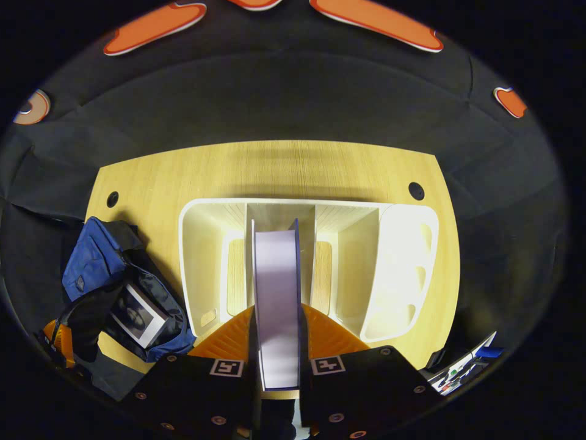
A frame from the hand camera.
Input: Depth estimate for the thin purple-covered book seen at (277, 305), please. Answer in cm. Reply in plain English.
Output: Depth: 12.8 centimetres.
Input: Depth estimate for the cream plastic bookshelf seen at (398, 269), please. Answer in cm. Reply in plain English.
Output: Depth: 23.1 centimetres.
Input: Depth estimate for the surface at (218, 278), please. Answer in cm. Reply in plain English.
Output: Depth: 34.8 centimetres.
Input: Depth estimate for the surface at (188, 100), please. Answer in cm. Reply in plain English.
Output: Depth: 22.2 centimetres.
Input: Depth estimate for the surface at (269, 283), please. Answer in cm. Reply in plain English.
Output: Depth: 13.3 centimetres.
Input: Depth estimate for the surface at (214, 183), please. Answer in cm. Reply in plain English.
Output: Depth: 41.0 centimetres.
